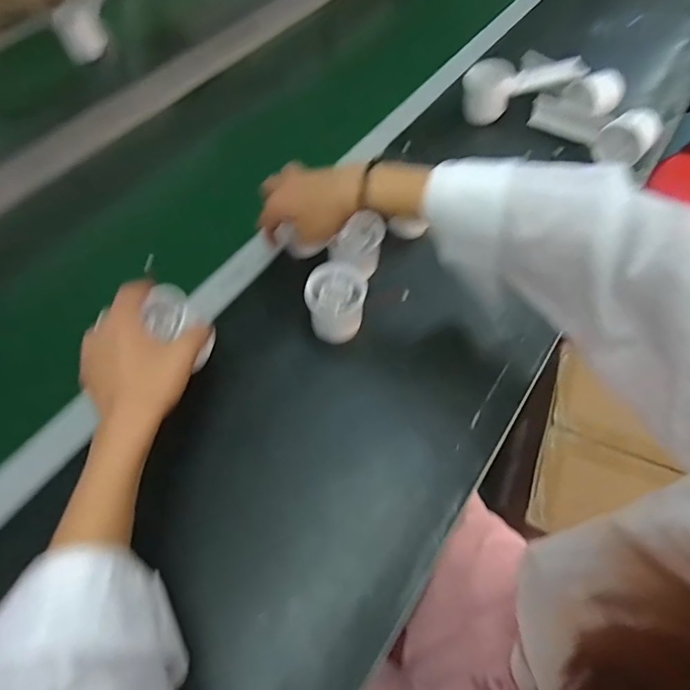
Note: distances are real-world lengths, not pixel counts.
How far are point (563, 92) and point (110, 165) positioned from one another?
720 mm

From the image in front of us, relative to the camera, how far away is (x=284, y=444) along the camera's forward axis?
49.4cm

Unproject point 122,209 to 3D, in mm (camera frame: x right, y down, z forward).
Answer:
(-403, -245, 820)

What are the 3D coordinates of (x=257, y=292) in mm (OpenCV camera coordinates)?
(-93, -56, 478)

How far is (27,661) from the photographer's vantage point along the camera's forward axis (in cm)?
23.0

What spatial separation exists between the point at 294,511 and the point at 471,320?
283 mm

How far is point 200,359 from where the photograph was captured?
397 millimetres

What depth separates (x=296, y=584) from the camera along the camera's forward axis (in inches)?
18.83

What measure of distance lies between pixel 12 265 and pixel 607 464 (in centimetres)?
99.1

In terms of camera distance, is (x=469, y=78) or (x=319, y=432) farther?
(x=469, y=78)

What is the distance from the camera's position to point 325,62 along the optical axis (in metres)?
1.321

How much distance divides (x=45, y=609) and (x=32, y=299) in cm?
65.2

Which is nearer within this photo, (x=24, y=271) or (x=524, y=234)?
(x=524, y=234)

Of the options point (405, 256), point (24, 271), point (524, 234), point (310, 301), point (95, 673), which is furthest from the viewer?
point (24, 271)

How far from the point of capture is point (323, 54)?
1.343m

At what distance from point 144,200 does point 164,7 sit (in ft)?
3.285

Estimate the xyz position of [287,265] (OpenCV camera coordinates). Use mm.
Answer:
(-63, -88, 495)

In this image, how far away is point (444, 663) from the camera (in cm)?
44.6

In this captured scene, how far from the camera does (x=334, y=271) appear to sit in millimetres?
441

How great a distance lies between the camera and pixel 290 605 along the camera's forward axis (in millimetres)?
470

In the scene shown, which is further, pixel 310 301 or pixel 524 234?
pixel 310 301

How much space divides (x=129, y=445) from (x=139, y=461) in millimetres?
13

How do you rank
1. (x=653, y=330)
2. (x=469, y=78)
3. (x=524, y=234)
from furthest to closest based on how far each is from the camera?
(x=469, y=78) > (x=524, y=234) > (x=653, y=330)
